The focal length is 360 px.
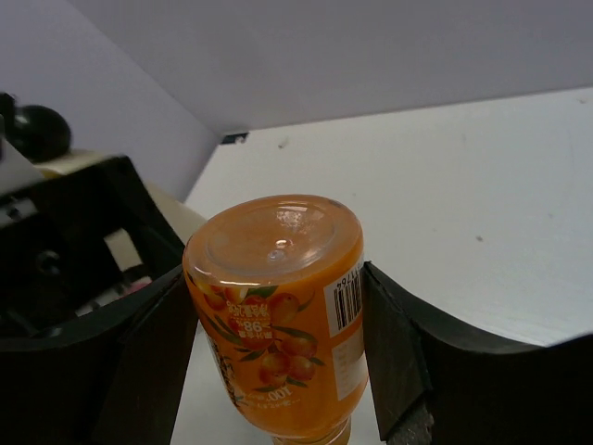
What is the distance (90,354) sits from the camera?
0.209 feet

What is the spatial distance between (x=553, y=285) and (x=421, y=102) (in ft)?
1.108

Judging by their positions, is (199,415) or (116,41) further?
(116,41)

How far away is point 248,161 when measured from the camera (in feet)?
2.704

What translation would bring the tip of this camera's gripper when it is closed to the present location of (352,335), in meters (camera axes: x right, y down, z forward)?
(0.025, 0.020, -0.027)

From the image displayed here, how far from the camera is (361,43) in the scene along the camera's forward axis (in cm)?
51.7

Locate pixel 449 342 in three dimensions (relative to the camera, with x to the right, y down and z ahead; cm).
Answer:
(2.9, 2.2, 6.9)

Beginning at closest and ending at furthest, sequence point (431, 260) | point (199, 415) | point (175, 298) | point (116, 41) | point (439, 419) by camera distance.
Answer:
point (439, 419)
point (175, 298)
point (431, 260)
point (199, 415)
point (116, 41)

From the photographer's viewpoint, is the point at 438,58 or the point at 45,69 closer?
the point at 438,58

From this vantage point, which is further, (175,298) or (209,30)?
(209,30)

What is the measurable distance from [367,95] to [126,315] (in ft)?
1.953

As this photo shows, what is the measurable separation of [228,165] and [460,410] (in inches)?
33.72

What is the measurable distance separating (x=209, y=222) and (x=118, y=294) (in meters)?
0.158

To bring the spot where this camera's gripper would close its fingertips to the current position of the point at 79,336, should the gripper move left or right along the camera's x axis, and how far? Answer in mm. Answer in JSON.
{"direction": "left", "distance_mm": 36}

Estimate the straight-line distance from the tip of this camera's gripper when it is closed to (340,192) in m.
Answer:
0.457

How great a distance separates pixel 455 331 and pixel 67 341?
7.7 centimetres

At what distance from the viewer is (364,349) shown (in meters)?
0.134

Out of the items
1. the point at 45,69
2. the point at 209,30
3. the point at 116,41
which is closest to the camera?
the point at 209,30

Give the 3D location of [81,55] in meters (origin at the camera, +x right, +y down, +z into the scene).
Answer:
(-0.460, -0.368, 0.765)

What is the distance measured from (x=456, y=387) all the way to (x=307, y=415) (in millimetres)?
77

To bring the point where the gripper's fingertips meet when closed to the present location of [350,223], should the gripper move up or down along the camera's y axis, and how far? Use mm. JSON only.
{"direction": "up", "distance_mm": 18}

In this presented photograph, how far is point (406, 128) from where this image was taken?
576 mm

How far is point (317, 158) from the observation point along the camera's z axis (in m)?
0.675

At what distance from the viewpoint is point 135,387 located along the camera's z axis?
8.3cm

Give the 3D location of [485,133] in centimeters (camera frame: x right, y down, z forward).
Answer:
(25.2, -12.7, 48.2)

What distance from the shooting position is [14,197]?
8.33 inches

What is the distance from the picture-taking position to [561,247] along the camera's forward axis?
36.0 centimetres
